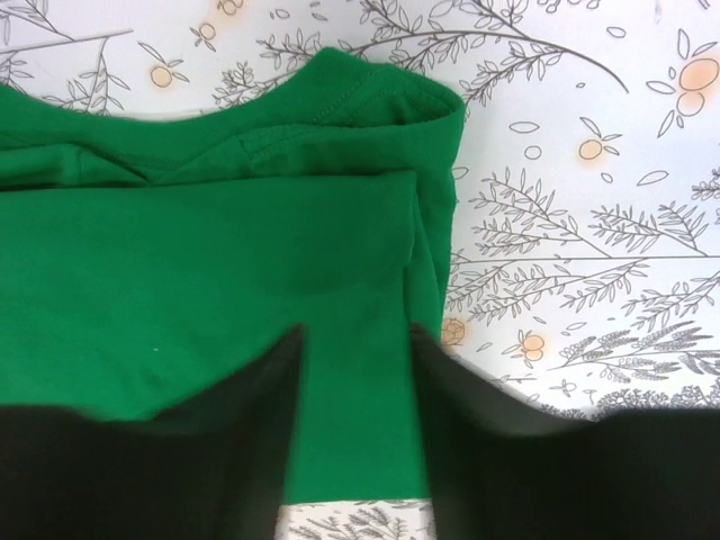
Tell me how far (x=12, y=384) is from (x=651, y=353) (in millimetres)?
320

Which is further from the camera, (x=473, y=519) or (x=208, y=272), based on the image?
(x=208, y=272)

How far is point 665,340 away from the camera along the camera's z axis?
8.47 inches

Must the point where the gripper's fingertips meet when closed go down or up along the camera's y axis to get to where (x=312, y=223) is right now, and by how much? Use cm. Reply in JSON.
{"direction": "up", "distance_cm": 4.0}

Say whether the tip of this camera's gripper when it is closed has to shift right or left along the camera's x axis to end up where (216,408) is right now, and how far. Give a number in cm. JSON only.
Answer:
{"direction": "left", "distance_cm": 2.4}

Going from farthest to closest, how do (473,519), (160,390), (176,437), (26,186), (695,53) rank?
(160,390), (26,186), (695,53), (473,519), (176,437)

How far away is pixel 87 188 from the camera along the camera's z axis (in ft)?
0.61

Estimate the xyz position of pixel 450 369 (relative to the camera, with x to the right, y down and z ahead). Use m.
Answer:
(0.021, 0.022, 0.101)

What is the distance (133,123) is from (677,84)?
216mm

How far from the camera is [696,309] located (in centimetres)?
20.6

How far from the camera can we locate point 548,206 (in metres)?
0.19

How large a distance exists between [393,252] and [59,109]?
156mm

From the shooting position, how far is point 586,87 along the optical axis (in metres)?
0.17

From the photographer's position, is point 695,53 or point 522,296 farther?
point 522,296

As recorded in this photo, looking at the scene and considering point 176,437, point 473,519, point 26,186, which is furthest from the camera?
point 26,186

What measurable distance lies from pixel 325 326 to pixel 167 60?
12.7cm

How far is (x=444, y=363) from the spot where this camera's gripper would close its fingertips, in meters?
0.05

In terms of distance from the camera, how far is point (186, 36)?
0.17 m

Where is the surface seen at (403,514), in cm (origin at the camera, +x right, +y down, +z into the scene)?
(2.9, 16.4, 30.0)

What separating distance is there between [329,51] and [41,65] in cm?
12.3

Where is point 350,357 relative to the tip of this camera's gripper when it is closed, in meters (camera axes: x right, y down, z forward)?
(-0.003, 0.018, 0.052)

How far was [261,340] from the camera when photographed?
0.659 feet

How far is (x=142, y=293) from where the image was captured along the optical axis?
189mm

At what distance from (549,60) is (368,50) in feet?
0.22

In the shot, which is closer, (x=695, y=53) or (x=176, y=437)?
(x=176, y=437)

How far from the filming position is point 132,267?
0.18 metres

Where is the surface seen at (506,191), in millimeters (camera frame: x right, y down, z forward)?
(62, -35, 188)
